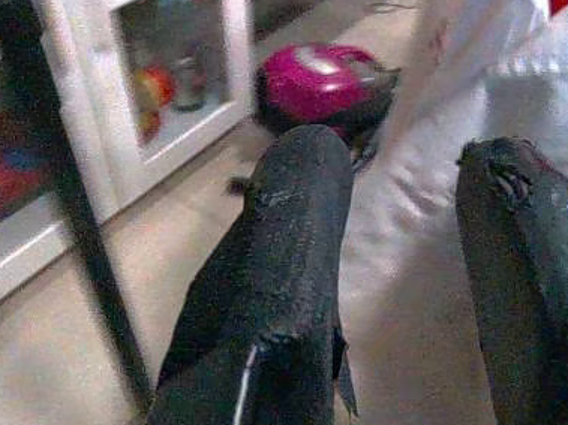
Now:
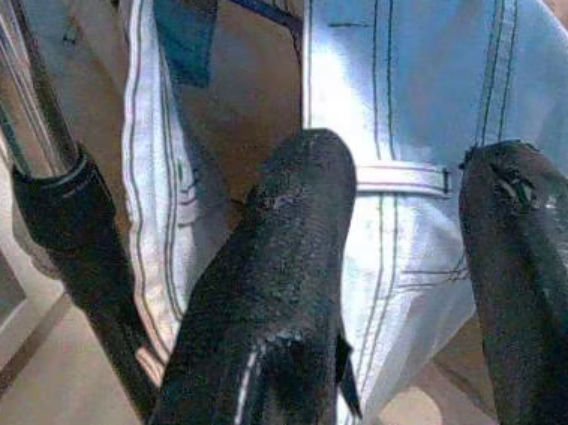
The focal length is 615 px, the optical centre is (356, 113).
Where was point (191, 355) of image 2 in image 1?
on the gripper
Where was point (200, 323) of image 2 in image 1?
on the gripper
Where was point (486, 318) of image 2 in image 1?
on the gripper
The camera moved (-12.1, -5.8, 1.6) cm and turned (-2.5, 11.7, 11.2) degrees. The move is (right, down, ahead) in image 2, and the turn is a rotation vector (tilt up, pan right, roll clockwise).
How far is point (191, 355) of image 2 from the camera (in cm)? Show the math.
In image 1: it moves with the camera, so can't triangulate
Estimated depth ≈ 5.9 cm
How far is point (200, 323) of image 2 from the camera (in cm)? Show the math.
In image 1: it moves with the camera, so can't triangulate
Estimated depth ≈ 6.2 cm
